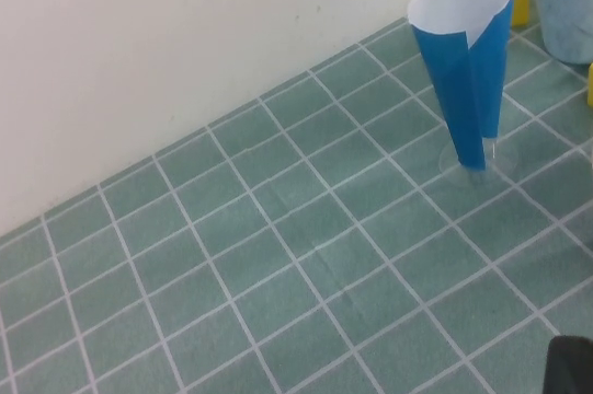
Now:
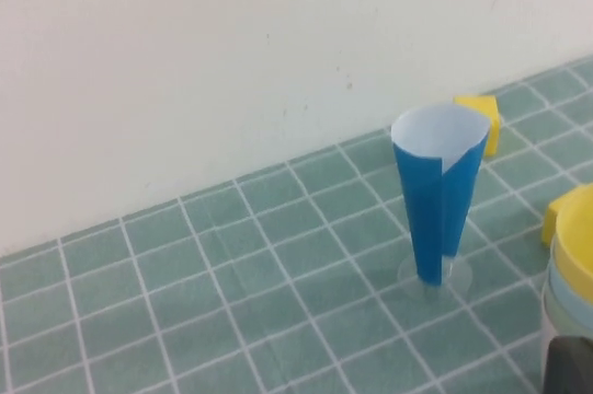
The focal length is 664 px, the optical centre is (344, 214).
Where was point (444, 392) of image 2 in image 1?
[502, 273]
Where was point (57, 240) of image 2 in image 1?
[97, 186]
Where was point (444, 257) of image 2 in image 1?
[485, 139]
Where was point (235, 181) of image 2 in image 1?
[259, 99]
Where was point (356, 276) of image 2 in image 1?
[397, 173]
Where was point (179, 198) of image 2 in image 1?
[206, 126]
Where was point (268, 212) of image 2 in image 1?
[297, 125]
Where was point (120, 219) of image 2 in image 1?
[153, 156]
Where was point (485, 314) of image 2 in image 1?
[535, 190]
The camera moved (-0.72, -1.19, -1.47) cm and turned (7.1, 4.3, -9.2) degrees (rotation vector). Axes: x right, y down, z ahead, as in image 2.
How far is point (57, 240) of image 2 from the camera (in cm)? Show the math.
Match in image 1: (97, 186)
Lens distortion: small
With the camera's turn undone = (97, 186) rotated by (-7.1, -4.3, 9.2) degrees = (40, 224)
Parallax in x = 40 - 57 = -17 px
Pixels from centre = 40 - 344 = -304 px
Depth = (focal length · move right - pixels from centre · move ahead) / parallax = (664 · (-0.72) - (-304) · (-1.47)) / (-17) = (-478.08 - 446.88) / (-17) = -924.96 / (-17) = 54.4 cm
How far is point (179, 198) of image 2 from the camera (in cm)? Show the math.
Match in image 1: (206, 126)
Lens distortion: small
With the camera's turn undone = (206, 126) rotated by (-7.1, -4.3, 9.2) degrees = (165, 183)
Parallax in y = 183 - 198 = -15 px
Pixels from centre = 183 - 214 = -31 px
Depth = (focal length · move down - pixels from centre · move ahead) / parallax = (664 · (-1.19) - (-31) · (-1.47)) / (-15) = (-790.16 - 45.57) / (-15) = -835.73 / (-15) = 55.7 cm
